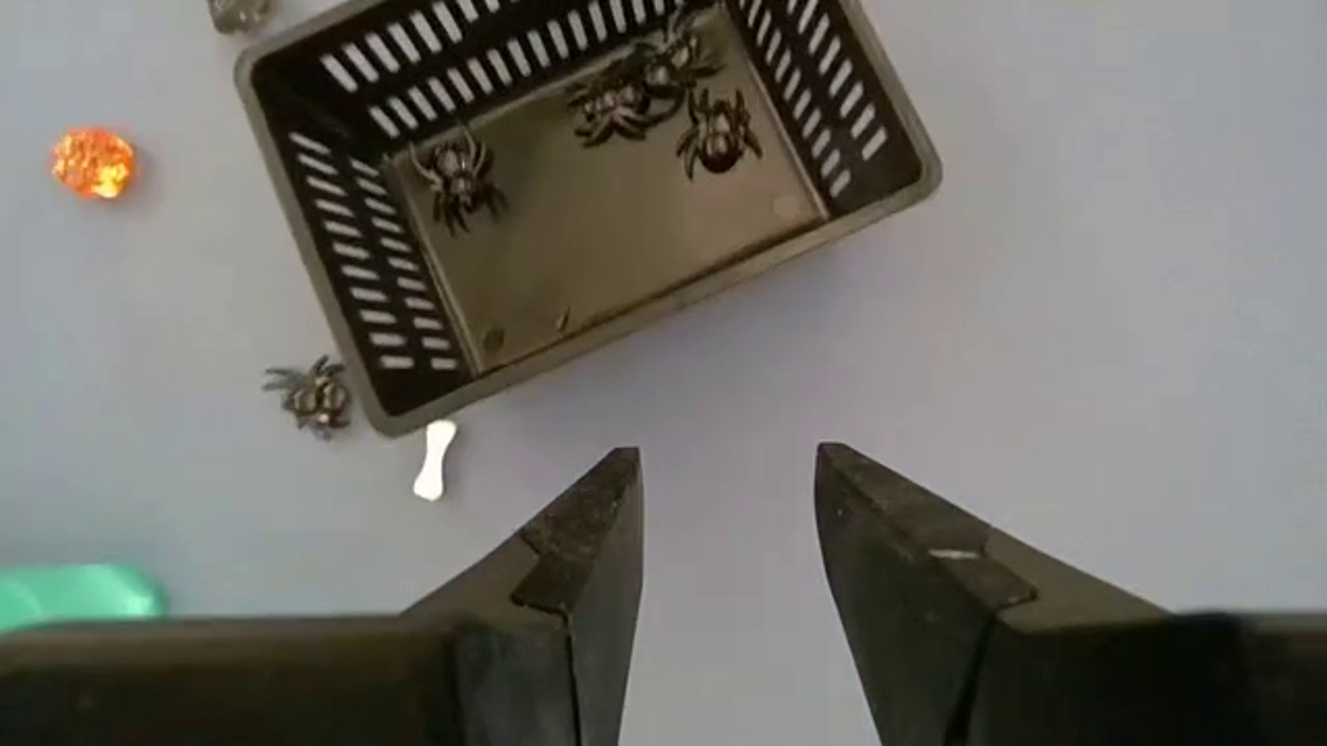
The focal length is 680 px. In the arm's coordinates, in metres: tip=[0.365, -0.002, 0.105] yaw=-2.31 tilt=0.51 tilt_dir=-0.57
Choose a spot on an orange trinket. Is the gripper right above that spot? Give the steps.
Orange trinket: at (94, 160)
Spot straight below the gripper: (724, 478)
Offset right in the image ≈ -0.214 m
Offset up in the image ≈ 0.108 m
Image right, in the arm's axes = (cos(yaw), sin(yaw)) = (cos(-2.31), sin(-2.31)) = (-0.674, -0.739)
Image up, in the arm's axes = (-sin(yaw), cos(yaw)) = (0.739, -0.674)
Move = offset right × image right + offset up × image up = -0.214 × (-0.674, -0.739) + 0.108 × (0.739, -0.674) = (0.224, 0.085) m
Goal = tip + move = (0.365, -0.002) + (0.224, 0.085) = (0.589, 0.083) m
Length of the move = √(0.224² + 0.085²) = 0.240 m
Lined up (within 0.02 m)? 0.240 ≥ 0.02, so no
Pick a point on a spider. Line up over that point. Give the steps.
Spider: at (312, 394)
Spot straight below the gripper: (724, 478)
Offset right in the image ≈ -0.137 m
Offset up in the image ≈ 0.027 m
Image right, in the arm's axes = (cos(yaw), sin(yaw)) = (cos(-2.31), sin(-2.31)) = (-0.674, -0.739)
Image up, in the arm's axes = (-sin(yaw), cos(yaw)) = (0.739, -0.674)
Move = offset right × image right + offset up × image up = -0.137 × (-0.674, -0.739) + 0.027 × (0.739, -0.674) = (0.112, 0.083) m
Goal = tip + move = (0.365, -0.002) + (0.112, 0.083) = (0.477, 0.081) m
Length of the move = √(0.112² + 0.083²) = 0.139 m
Lined up already (within 0.02 m)? 0.139 ≥ 0.02, so no
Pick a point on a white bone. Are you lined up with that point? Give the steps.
White bone: at (432, 461)
Spot straight below the gripper: (724, 478)
Offset right in the image ≈ -0.095 m
Offset up in the image ≈ 0.004 m
Image right, in the arm's axes = (cos(yaw), sin(yaw)) = (cos(-2.31), sin(-2.31)) = (-0.674, -0.739)
Image up, in the arm's axes = (-sin(yaw), cos(yaw)) = (0.739, -0.674)
Move = offset right × image right + offset up × image up = -0.095 × (-0.674, -0.739) + 0.004 × (0.739, -0.674) = (0.067, 0.068) m
Goal = tip + move = (0.365, -0.002) + (0.067, 0.068) = (0.432, 0.066) m
Length of the move = √(0.067² + 0.068²) = 0.095 m
Lined up (within 0.02 m)? 0.095 ≥ 0.02, so no
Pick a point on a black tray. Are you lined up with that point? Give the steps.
Black tray: at (591, 187)
Spot straight below the gripper: (724, 478)
Offset right in the image ≈ -0.042 m
Offset up in the image ≈ 0.094 m
Image right, in the arm's axes = (cos(yaw), sin(yaw)) = (cos(-2.31), sin(-2.31)) = (-0.674, -0.739)
Image up, in the arm's axes = (-sin(yaw), cos(yaw)) = (0.739, -0.674)
Move = offset right × image right + offset up × image up = -0.042 × (-0.674, -0.739) + 0.094 × (0.739, -0.674) = (0.098, -0.032) m
Goal = tip + move = (0.365, -0.002) + (0.098, -0.032) = (0.463, -0.034) m
Length of the move = √(0.098² + (-0.032)²) = 0.103 m
Lined up (within 0.02 m)? 0.103 ≥ 0.02, so no
